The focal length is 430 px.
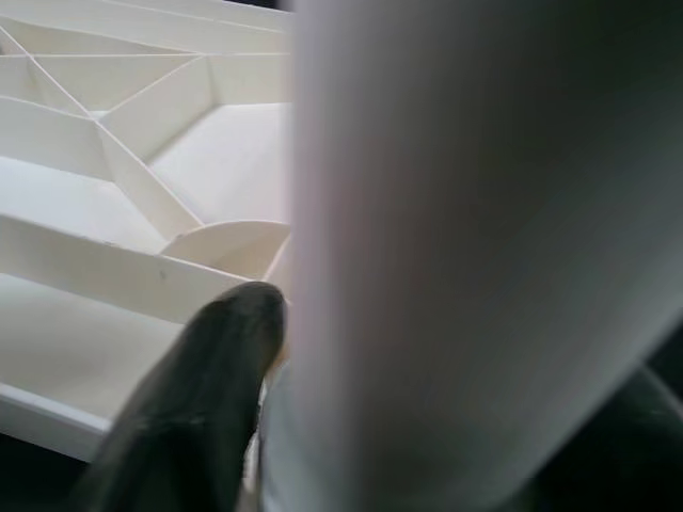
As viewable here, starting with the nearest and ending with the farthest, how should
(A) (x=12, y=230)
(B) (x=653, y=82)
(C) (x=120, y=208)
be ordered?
(B) (x=653, y=82)
(A) (x=12, y=230)
(C) (x=120, y=208)

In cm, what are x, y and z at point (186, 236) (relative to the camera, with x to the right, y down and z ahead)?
(-5.2, -0.5, 14.3)

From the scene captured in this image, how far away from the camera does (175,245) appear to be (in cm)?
14.2

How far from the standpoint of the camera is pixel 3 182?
0.189m

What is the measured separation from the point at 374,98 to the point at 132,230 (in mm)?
162

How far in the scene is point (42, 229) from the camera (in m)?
0.138

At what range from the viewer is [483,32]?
37mm

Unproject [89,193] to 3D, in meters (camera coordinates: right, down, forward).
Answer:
(-0.113, -0.026, 0.193)

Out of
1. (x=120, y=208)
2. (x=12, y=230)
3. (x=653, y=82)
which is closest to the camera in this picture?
(x=653, y=82)

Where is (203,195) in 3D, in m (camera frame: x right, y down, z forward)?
(-0.064, -0.026, 0.201)

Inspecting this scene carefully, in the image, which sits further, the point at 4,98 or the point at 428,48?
the point at 4,98

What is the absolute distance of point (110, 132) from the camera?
0.196 metres

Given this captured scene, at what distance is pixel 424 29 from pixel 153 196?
0.167 metres

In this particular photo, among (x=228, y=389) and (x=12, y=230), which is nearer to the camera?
(x=228, y=389)

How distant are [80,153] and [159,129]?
4.3cm

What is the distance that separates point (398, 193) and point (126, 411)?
0.048 metres

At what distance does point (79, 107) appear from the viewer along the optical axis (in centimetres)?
21.5

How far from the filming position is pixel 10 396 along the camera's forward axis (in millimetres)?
102

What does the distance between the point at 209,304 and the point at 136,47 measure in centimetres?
28.0

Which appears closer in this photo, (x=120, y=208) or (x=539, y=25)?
(x=539, y=25)

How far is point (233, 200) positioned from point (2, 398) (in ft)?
0.394

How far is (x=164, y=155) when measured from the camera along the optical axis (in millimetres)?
220

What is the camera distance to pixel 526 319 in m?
0.049
